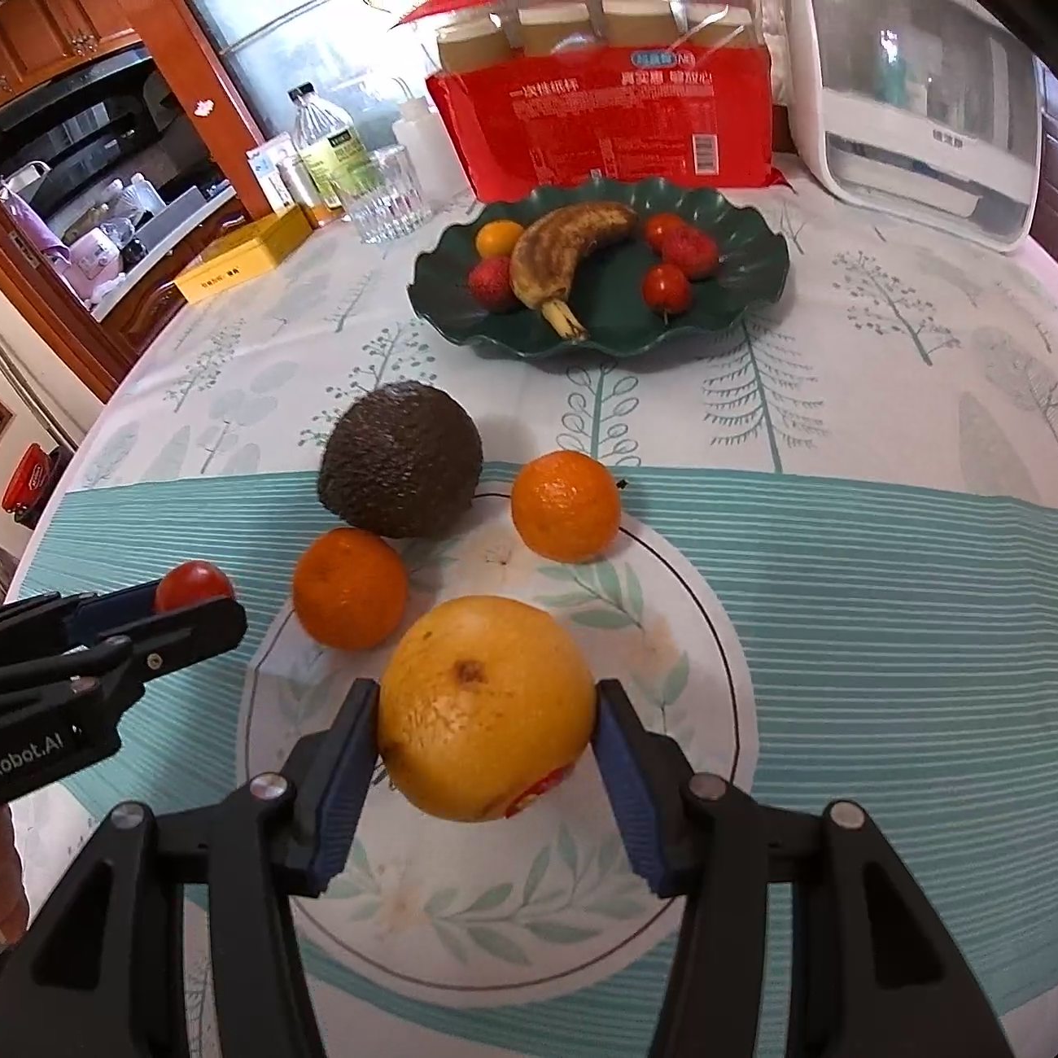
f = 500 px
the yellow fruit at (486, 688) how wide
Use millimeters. 47 mm
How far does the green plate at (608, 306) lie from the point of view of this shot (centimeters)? 24.8 cm
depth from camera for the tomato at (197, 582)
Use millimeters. 153 mm
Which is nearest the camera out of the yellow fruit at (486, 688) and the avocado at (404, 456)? The yellow fruit
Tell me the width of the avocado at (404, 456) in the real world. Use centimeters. 5.9 cm
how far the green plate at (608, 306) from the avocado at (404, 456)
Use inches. 6.5 in
